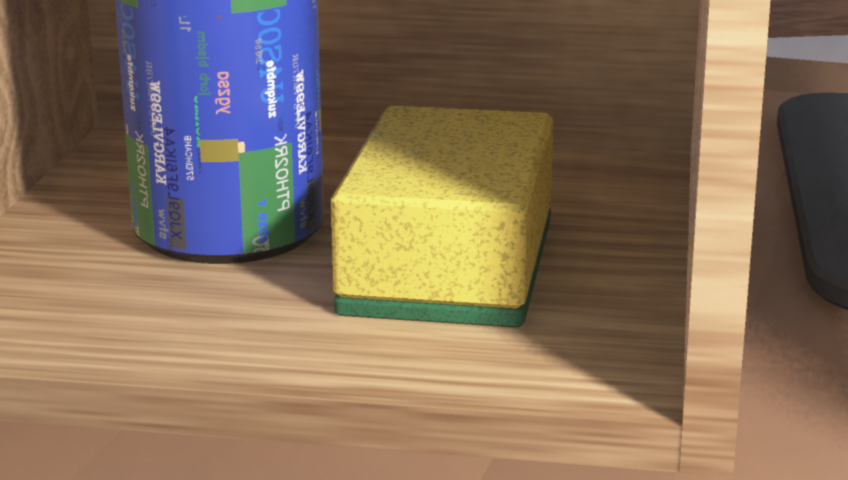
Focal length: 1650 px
1. Please tell me the depth of the sponge near (444, 217) as seen from the camera.
Approximately 0.492 m.
2. Give me the depth of point (628, 319).
Roughly 0.508 m.
3. Do you think point (331, 156) or point (654, 420) is closer to the camera?
Point (654, 420).
